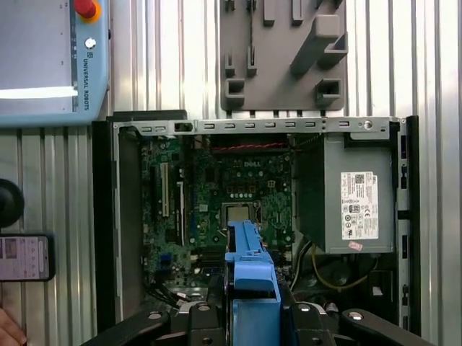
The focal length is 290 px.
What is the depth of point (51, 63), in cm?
44.6
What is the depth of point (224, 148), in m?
0.322
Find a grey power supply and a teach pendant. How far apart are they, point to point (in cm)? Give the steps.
Grey power supply: pixel (354, 195), depth ≈ 32.6 cm
Teach pendant: pixel (43, 65), depth ≈ 44.8 cm
Offset across the image ≈ 47.9 cm
Depth offset = 44.8 − 32.6 = 12.2 cm
Straight-line distance = √(offset across the image² + depth offset²) = √(47.9² + 12.2²) = 49.4 cm
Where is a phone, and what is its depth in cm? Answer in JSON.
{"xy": [24, 256], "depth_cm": 47.0}
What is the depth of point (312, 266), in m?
0.445
